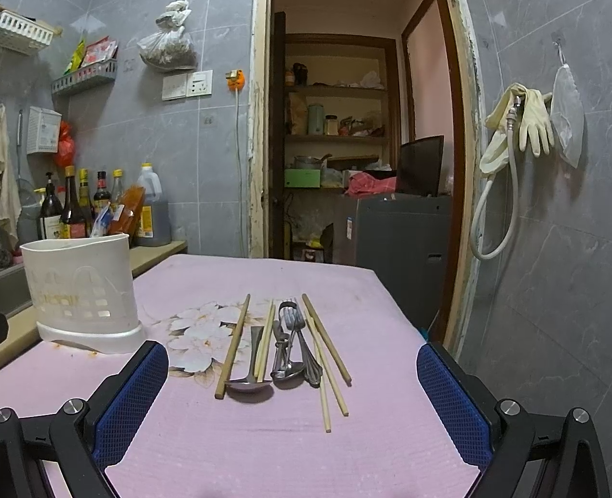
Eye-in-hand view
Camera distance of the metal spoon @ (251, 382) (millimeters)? Maybe 258 millimeters.
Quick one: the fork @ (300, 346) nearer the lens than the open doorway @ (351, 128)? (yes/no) yes
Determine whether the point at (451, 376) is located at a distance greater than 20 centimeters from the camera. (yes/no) no
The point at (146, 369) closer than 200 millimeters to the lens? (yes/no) yes
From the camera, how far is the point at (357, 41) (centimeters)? It's roughly 183 centimeters from the lens.
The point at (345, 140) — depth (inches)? I'd say 82 inches.
